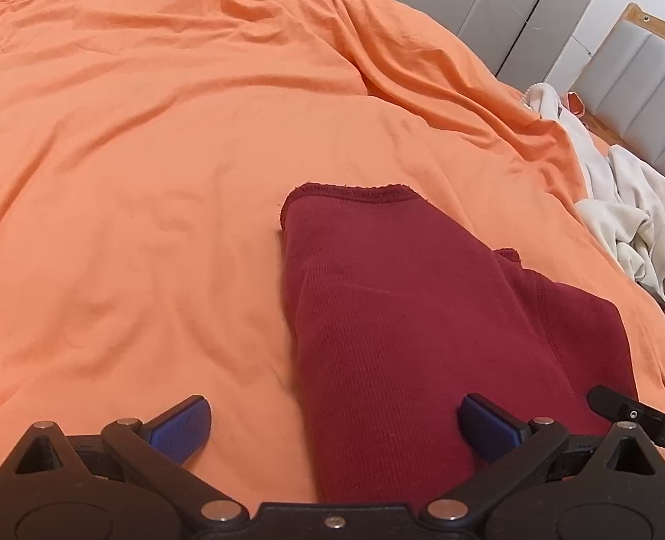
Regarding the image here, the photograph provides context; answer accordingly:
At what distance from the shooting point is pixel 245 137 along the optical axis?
1.056ft

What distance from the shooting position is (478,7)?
1304 millimetres

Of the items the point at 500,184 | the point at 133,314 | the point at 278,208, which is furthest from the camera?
the point at 500,184

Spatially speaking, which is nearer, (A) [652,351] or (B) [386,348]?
(B) [386,348]

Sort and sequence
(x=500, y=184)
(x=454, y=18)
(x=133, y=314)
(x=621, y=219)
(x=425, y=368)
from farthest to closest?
(x=454, y=18) > (x=621, y=219) > (x=500, y=184) > (x=133, y=314) > (x=425, y=368)

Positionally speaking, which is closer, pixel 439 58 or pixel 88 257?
pixel 88 257

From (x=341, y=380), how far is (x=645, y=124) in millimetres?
1272

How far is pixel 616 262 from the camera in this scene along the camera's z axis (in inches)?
15.27

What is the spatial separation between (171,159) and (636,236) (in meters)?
0.636

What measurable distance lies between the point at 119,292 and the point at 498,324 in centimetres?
20.0

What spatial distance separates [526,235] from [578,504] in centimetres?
31.8

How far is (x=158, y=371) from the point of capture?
158 mm

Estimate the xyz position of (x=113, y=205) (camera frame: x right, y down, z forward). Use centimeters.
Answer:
(-13.9, -4.4, 21.5)

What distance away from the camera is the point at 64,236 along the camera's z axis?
185 millimetres

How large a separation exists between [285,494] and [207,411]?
46 mm

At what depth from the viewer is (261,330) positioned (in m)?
0.191

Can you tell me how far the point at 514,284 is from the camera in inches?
8.99

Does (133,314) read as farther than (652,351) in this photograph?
No

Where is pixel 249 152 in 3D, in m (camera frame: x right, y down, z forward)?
(-0.068, -0.098, 0.305)

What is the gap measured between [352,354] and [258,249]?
110 millimetres

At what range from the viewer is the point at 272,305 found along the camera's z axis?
0.205 m

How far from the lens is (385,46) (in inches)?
22.81

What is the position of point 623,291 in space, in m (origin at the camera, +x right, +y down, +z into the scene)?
(0.291, 0.015, 0.306)
